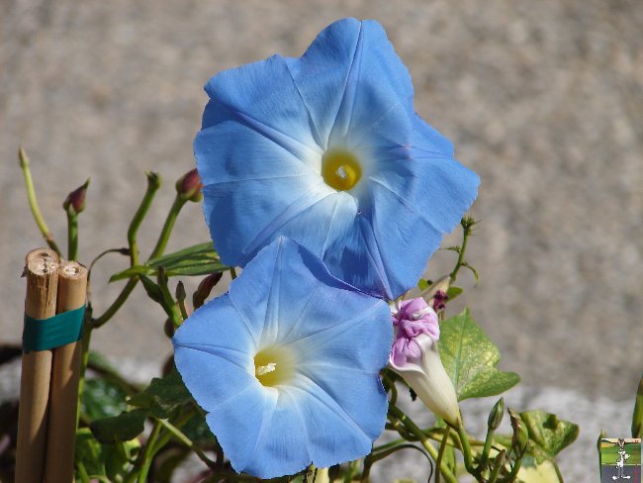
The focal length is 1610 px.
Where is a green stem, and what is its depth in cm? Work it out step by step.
Location: (134, 247)
Edges: (98, 327), (155, 174)
Span in the image = sqrt((155 - 98)**2 + (327 - 174)**2) = 163 px
Real span ~ 5.3 cm
Distance from the camera = focal length * real span / span in the image = 1610 * 5.3 / 163 = 52.3 cm
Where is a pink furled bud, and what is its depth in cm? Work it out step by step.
Location: (422, 358)
Edges: (403, 302), (453, 426)
Span in the image = sqrt((453 - 403)**2 + (426 - 302)**2) = 134 px
Real span ~ 3.9 cm
Distance from the camera = focal length * real span / span in the image = 1610 * 3.9 / 134 = 46.9 cm
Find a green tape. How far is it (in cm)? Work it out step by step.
Location: (52, 331)
Edges: (23, 340), (82, 320)
Span in the image = sqrt((82 - 23)**2 + (340 - 320)**2) = 62 px
Real span ~ 1.9 cm
Distance from the camera = focal length * real span / span in the image = 1610 * 1.9 / 62 = 49.3 cm
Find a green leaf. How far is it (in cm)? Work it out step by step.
Location: (179, 263)
Edges: (112, 275), (218, 257)
Span in the image = sqrt((218 - 112)**2 + (275 - 257)**2) = 108 px
Real span ~ 3.4 cm
Distance from the camera = focal length * real span / span in the image = 1610 * 3.4 / 108 = 50.7 cm
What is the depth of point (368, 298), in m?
0.459
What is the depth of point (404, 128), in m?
0.466
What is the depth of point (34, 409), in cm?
49.9
